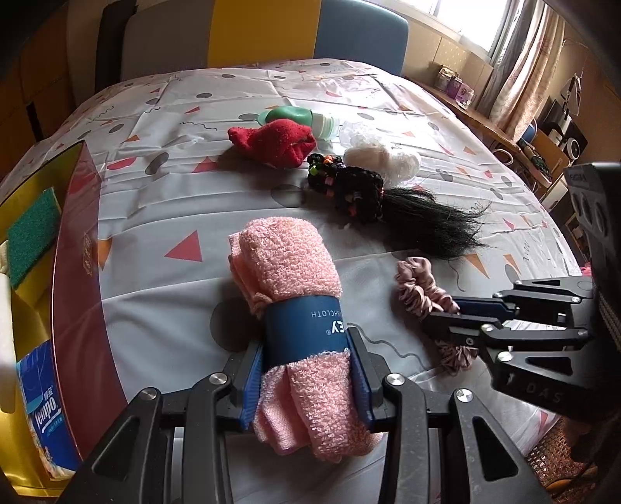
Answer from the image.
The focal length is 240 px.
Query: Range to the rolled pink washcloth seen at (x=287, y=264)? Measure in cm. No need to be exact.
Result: 11 cm
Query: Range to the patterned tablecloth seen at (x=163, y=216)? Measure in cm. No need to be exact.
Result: 15 cm
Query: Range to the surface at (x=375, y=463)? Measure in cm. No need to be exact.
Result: 9 cm
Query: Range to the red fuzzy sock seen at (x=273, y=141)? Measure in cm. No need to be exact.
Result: 18 cm
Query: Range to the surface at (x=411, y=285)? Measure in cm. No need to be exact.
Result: 15 cm
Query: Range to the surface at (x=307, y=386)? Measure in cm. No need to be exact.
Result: 8 cm
